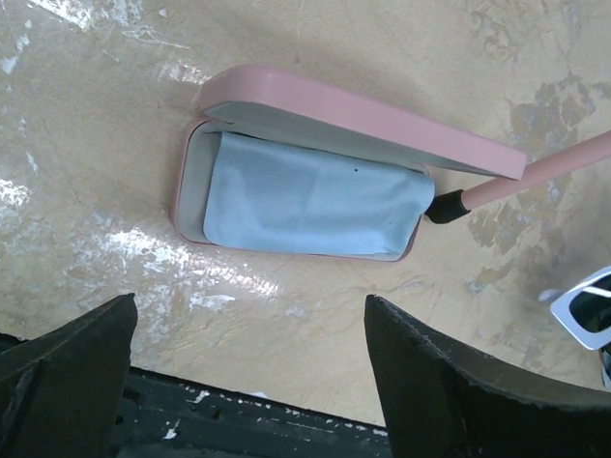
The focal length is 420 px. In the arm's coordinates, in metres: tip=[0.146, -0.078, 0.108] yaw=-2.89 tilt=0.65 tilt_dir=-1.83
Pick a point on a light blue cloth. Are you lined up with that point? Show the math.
Light blue cloth: pixel (301, 200)
Where the gripper would land if it went straight down: (195, 230)
Error right in the picture: about 0.058 m
Error up in the picture: about 0.017 m
Picture right, in the arm's axes = (cos(yaw), sin(yaw)) = (cos(-2.89), sin(-2.89)) = (-0.969, -0.249)
Picture up, in the arm's axes = (-sin(yaw), cos(yaw)) = (0.249, -0.969)
Move = error right * picture right + error up * picture up = 0.058 * (-0.969, -0.249) + 0.017 * (0.249, -0.969) = (-0.052, -0.031) m
New position = tip + move = (0.146, -0.078) + (-0.052, -0.031) = (0.094, -0.109) m
Length of the move = sqrt((-0.052)^2 + (-0.031)^2) = 0.061 m
Lined up (within 0.02 m)? 0.061 >= 0.02, so no
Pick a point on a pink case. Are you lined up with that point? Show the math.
Pink case: pixel (267, 103)
Where the gripper would land if it went straight down: (195, 230)
Error right in the picture: about 0.011 m
Error up in the picture: about 0.068 m
Picture right, in the arm's axes = (cos(yaw), sin(yaw)) = (cos(-2.89), sin(-2.89)) = (-0.969, -0.249)
Picture up, in the arm's axes = (-sin(yaw), cos(yaw)) = (0.249, -0.969)
Move = error right * picture right + error up * picture up = 0.011 * (-0.969, -0.249) + 0.068 * (0.249, -0.969) = (0.006, -0.069) m
New position = tip + move = (0.146, -0.078) + (0.006, -0.069) = (0.152, -0.147) m
Length of the move = sqrt(0.006^2 + (-0.069)^2) = 0.069 m
Lined up (within 0.02 m)? 0.069 >= 0.02, so no
